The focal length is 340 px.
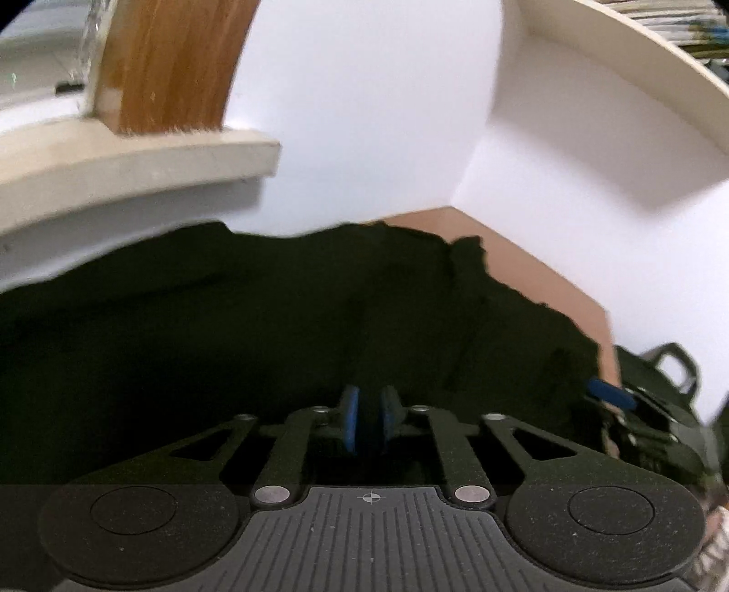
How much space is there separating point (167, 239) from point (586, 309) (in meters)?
0.652

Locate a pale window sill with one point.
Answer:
[136,158]

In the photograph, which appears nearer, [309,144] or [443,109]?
[309,144]

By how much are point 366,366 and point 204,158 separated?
0.167 metres

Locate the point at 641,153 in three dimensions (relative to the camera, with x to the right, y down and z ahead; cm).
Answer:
(51.9, -30.2, 45.7)

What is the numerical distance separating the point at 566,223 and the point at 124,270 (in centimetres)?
70.9

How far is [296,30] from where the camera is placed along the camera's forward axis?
183 millimetres

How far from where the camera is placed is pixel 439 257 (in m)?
0.409

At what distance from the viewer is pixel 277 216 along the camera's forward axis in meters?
0.302

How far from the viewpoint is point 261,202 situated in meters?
0.274

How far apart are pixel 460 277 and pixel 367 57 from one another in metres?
0.256

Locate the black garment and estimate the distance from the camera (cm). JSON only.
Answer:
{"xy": [273, 327], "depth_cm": 21.7}

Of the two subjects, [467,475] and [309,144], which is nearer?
[467,475]

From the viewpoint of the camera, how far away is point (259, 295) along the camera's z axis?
0.226 metres

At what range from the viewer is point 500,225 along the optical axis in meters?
0.672

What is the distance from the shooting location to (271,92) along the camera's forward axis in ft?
0.680

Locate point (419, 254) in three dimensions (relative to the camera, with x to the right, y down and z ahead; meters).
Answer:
(0.054, -0.063, 0.391)

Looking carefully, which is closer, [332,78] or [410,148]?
[332,78]

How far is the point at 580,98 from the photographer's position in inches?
18.81
